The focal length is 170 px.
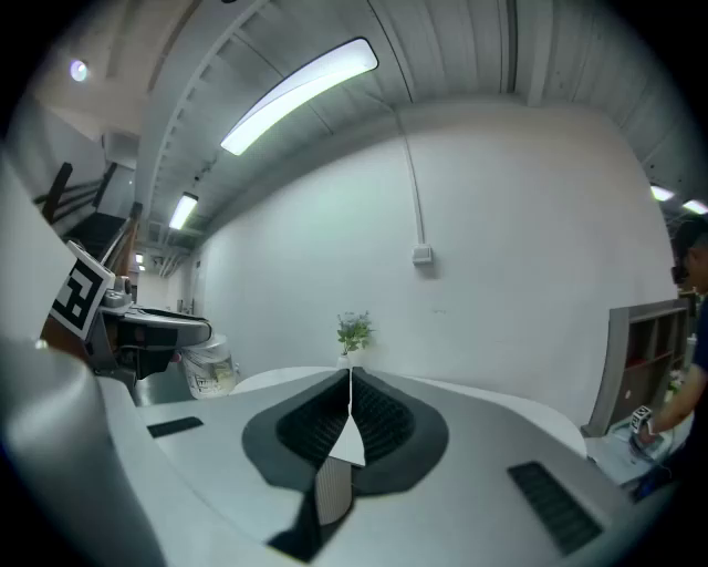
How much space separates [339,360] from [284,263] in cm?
83.1

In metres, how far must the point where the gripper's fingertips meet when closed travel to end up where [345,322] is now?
0.58

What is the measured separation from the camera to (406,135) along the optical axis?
85.0cm

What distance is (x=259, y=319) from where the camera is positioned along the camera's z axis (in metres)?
1.26

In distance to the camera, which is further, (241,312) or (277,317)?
(241,312)

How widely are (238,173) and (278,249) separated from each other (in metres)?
1.32

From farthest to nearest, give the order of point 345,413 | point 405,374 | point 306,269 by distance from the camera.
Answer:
point 306,269
point 405,374
point 345,413

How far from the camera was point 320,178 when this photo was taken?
1.14 m

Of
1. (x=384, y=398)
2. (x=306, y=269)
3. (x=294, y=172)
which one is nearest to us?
(x=384, y=398)

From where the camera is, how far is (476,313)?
0.61m

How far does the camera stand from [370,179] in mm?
931

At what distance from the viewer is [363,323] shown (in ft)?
2.33

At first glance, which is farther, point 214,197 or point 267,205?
point 214,197

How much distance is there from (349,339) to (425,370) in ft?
1.23

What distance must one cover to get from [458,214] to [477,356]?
0.64m

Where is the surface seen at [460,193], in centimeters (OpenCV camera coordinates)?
(52.7, -45.0, 68.1)

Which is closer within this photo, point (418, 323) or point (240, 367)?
point (418, 323)

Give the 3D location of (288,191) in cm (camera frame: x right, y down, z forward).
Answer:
(-57.9, -82.8, 131.1)

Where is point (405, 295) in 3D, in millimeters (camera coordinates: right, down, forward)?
(242, 49, 763)

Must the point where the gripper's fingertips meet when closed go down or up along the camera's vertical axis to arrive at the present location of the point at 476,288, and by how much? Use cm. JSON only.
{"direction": "up", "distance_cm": 3.7}

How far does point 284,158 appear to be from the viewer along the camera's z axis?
1.44 meters

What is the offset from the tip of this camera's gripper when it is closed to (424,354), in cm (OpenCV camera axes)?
(32.3, 26.2, 57.9)

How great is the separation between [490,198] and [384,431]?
0.96m

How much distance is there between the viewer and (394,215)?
32.83 inches

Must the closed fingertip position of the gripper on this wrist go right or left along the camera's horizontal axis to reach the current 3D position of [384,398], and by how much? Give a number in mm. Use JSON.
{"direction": "right", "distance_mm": 23}

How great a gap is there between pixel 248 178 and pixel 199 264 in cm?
193.1

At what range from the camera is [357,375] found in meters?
0.10
